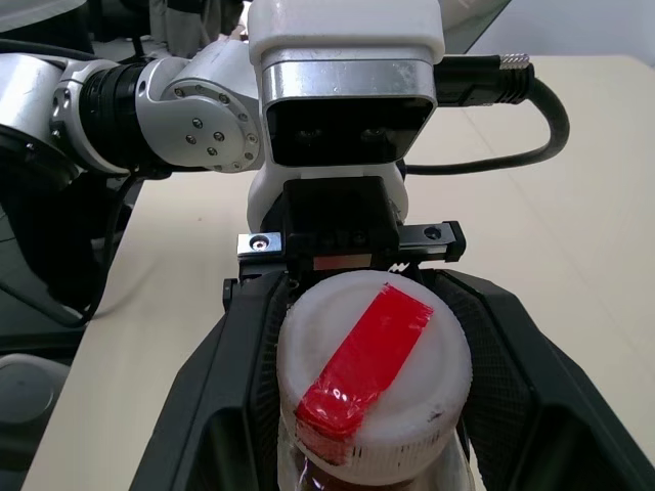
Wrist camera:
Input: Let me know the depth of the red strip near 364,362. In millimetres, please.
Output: 70 millimetres
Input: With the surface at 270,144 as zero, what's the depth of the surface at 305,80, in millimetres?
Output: -20 millimetres
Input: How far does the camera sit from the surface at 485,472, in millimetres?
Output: 73 millimetres
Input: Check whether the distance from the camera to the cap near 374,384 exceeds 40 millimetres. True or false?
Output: true
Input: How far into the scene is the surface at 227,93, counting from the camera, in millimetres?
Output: 183 millimetres
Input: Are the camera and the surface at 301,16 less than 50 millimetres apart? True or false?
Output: false
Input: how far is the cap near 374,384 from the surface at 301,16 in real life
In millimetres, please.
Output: 73 millimetres
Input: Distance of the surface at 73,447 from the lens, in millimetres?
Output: 236 millimetres
